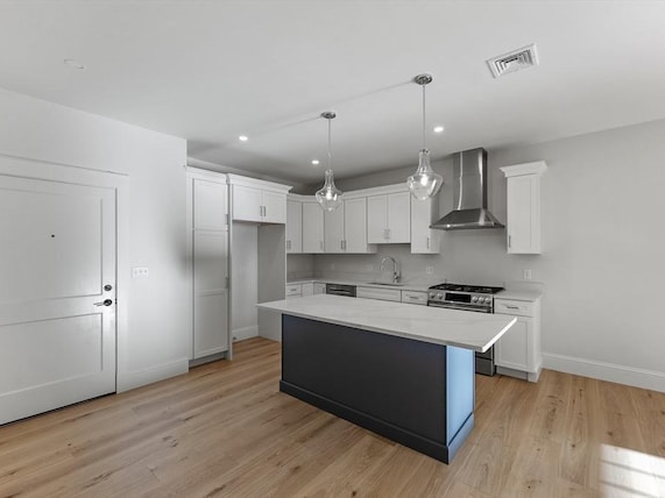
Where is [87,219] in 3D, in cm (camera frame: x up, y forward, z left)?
(29, 315, 238)

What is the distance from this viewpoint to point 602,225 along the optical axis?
362 centimetres

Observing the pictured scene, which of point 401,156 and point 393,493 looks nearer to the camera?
point 393,493

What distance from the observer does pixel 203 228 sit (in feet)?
13.5

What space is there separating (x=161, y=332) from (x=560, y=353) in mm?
4702

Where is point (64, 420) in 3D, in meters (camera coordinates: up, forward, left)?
(-1.48, 2.78, 2.30)

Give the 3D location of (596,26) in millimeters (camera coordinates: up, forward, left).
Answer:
(1326, 1903, -1572)

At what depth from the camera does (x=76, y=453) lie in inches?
91.6

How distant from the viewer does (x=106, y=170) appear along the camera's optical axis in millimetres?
3244

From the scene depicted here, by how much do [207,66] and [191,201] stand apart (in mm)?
1990

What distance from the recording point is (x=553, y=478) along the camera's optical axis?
202 centimetres

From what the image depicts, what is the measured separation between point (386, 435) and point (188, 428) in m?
1.60

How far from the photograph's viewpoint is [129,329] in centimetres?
342

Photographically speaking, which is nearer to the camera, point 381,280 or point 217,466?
point 217,466

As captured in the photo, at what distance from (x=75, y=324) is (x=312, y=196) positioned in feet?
13.2

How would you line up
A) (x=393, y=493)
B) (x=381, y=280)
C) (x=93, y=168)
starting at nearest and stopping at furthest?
(x=393, y=493), (x=93, y=168), (x=381, y=280)

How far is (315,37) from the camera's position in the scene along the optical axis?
6.63ft

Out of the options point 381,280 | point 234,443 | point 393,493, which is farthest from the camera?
point 381,280

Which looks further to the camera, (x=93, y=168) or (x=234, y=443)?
(x=93, y=168)

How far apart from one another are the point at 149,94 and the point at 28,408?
2.90 metres

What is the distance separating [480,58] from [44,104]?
3637mm

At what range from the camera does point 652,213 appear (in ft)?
11.0

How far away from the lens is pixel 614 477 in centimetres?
203
